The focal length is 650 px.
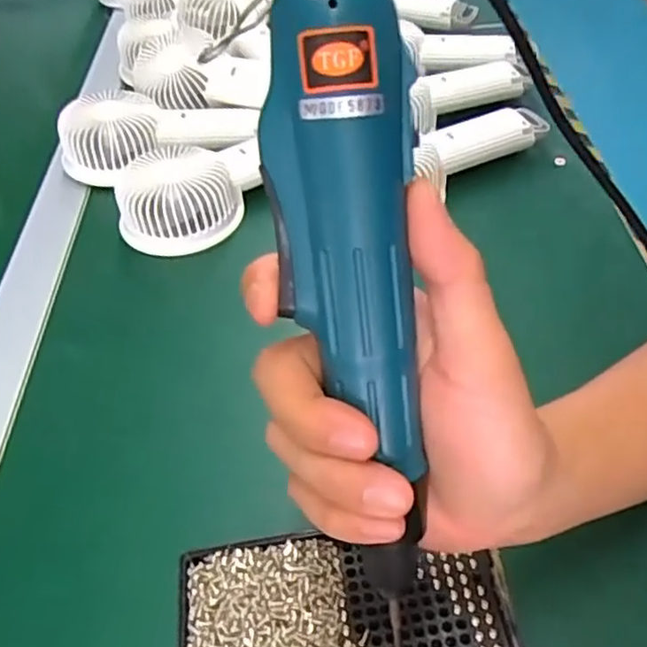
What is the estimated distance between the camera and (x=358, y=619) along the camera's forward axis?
10.74 inches

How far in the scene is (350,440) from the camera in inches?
7.87

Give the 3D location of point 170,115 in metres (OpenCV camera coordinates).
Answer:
(-0.122, -0.166, 0.533)

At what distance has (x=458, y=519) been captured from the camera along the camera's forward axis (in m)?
0.231

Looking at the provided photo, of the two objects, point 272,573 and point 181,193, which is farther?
point 181,193

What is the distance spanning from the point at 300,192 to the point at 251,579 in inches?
6.88

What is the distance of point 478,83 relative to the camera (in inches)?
21.96

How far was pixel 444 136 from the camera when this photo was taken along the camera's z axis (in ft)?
1.585

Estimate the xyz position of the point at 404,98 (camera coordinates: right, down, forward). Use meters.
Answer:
(0.023, -0.064, 0.185)

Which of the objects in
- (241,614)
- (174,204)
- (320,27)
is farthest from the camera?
(174,204)

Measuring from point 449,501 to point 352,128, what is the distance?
132 mm

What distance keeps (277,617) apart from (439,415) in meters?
0.123

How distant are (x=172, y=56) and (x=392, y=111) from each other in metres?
0.430

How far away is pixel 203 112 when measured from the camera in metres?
0.539

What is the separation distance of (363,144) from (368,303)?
46mm

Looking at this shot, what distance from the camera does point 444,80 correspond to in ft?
1.782

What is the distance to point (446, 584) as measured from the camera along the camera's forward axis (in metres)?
0.278

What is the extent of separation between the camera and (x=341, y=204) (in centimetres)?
18.8

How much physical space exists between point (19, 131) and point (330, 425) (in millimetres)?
1820

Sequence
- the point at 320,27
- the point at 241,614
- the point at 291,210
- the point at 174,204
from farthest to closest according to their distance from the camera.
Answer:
the point at 174,204, the point at 241,614, the point at 291,210, the point at 320,27

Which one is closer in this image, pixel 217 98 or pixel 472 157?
pixel 472 157

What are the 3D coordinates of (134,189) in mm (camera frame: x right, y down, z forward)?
(-132, -94, 468)

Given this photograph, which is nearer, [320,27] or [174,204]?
[320,27]
